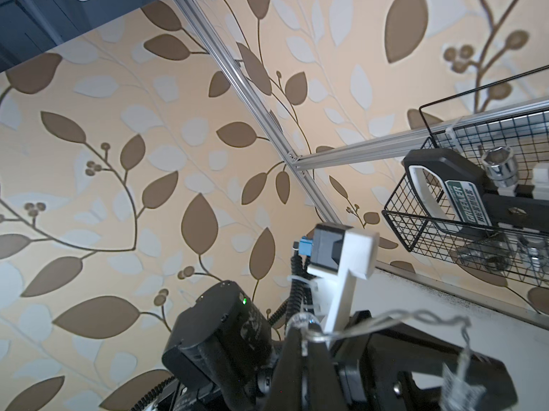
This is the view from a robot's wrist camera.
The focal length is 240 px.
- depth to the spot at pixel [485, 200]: 212 millimetres.
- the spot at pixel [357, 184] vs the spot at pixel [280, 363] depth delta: 533 millimetres.
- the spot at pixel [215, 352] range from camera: 184 millimetres.
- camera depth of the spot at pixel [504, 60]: 244 millimetres.
